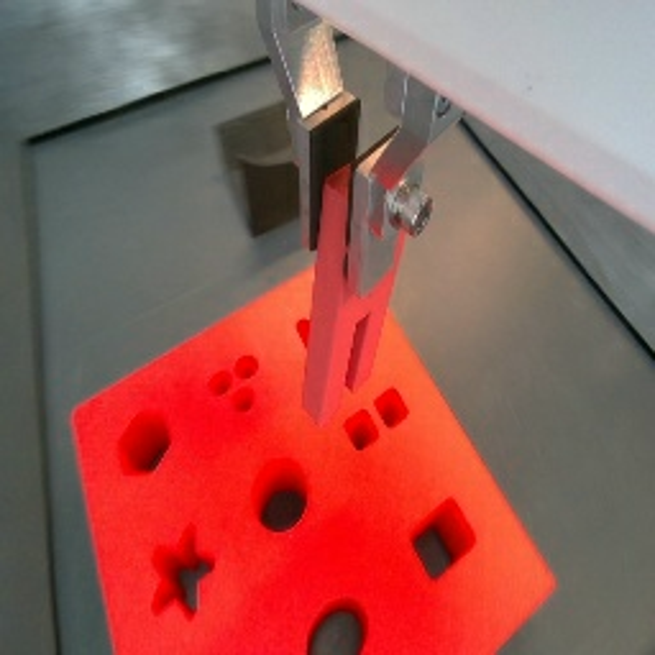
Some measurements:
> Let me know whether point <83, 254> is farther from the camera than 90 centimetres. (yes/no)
No.
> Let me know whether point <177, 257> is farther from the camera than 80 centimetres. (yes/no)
No.
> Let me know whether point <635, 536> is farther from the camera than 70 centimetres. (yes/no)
No.
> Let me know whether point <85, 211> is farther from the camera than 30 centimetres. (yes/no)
Yes.
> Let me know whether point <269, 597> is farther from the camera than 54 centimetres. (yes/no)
No.
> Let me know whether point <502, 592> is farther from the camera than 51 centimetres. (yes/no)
No.
